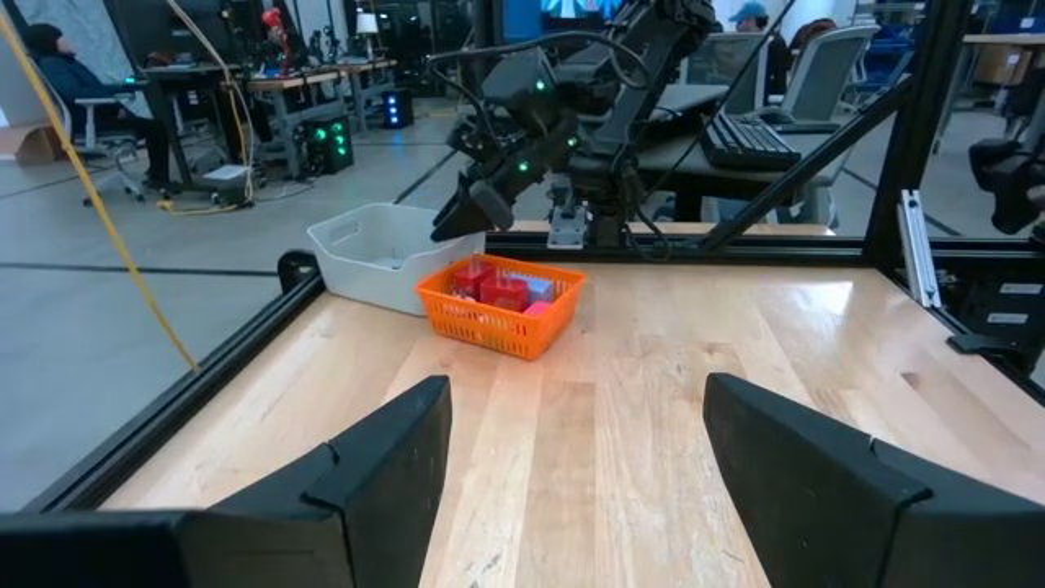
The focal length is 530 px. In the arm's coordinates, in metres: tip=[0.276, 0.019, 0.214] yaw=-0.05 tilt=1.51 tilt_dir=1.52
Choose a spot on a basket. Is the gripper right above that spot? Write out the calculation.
Basket: pixel (516, 334)
Where the gripper would land: below the picture
Gap right in the picture ≈ -0.027 m
Gap up in the picture ≈ 0.363 m
Picture right, in the arm's axes = (cos(yaw), sin(yaw)) = (cos(-0.05), sin(-0.05)) = (0.999, -0.050)
Picture up, in the arm's axes = (-sin(yaw), cos(yaw)) = (0.050, 0.999)
Move = gap right × picture right + gap up × picture up = -0.027 × (0.999, -0.050) + 0.363 × (0.050, 0.999) = (-0.009, 0.364) m
Target = tip + move = (0.276, 0.019) + (-0.009, 0.364) = (0.267, 0.383) m
Distance to move = √((-0.009)² + 0.364²) = 0.364 m
Lined up (within 0.02 m)? 0.364 ≥ 0.02, so no
